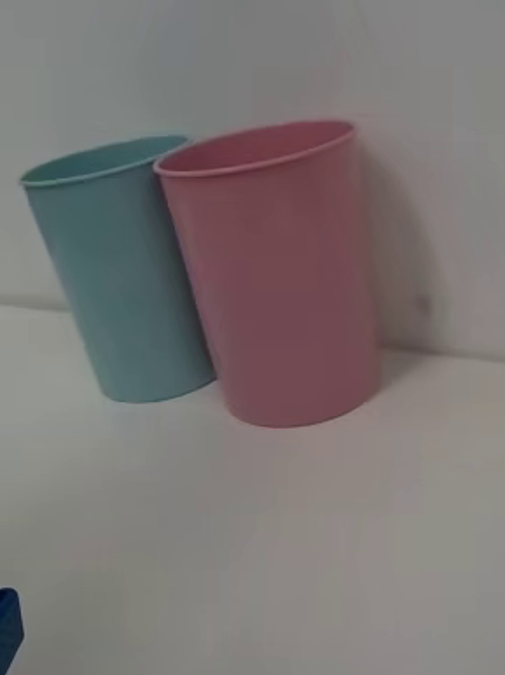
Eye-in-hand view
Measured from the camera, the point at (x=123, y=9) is 68 cm away.
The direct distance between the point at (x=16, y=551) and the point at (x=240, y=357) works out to 23 cm.
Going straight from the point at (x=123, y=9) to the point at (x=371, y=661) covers 61 cm.
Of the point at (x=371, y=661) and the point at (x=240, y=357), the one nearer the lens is the point at (x=371, y=661).
